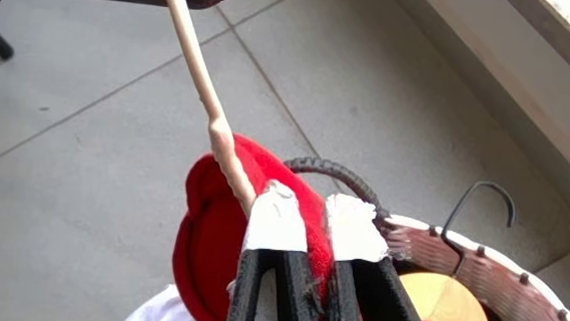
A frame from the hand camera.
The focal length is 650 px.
> What distance separates the surface at [489, 64] from the camera, in centimetres?
89.4
> From the camera's point of view, is the surface at [487, 130] more than 220 centimeters away? (yes/no)
No
> Tell which is farther away: the surface at [416, 58] or the surface at [437, 309].
surface at [416, 58]
> In this picture, how far from the camera is the surface at [269, 3], in centimetres?
114.6
> Based on this photo, what's the distance between the surface at [93, 151] and the surface at [269, 3], in centimetres?
39.2
> Estimate depth: the surface at [156, 168]. (Unit: centimetres)
102.2
